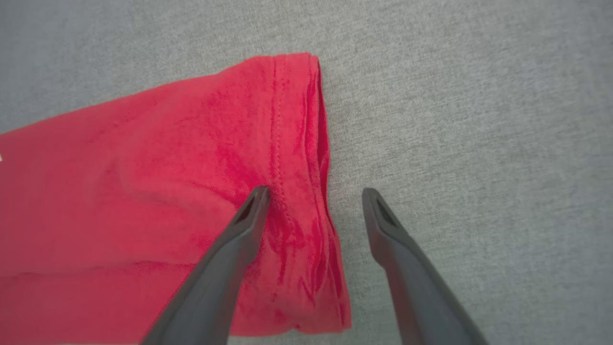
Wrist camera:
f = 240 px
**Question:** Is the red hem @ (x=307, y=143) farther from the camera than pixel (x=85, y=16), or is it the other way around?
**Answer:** Pixel (x=85, y=16)

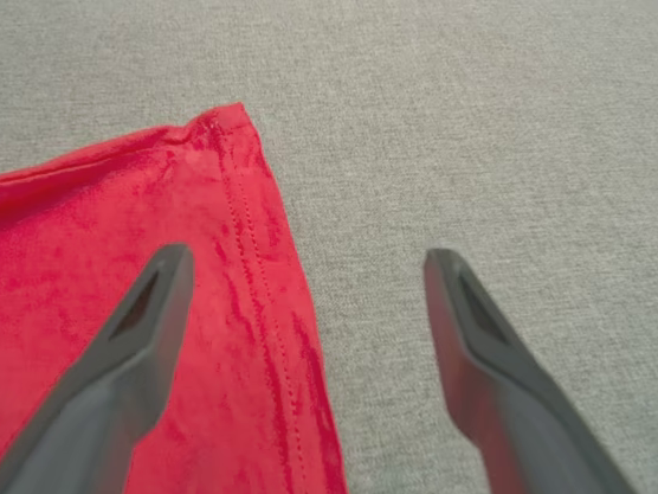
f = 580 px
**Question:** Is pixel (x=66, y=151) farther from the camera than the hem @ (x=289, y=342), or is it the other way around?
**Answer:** Pixel (x=66, y=151)

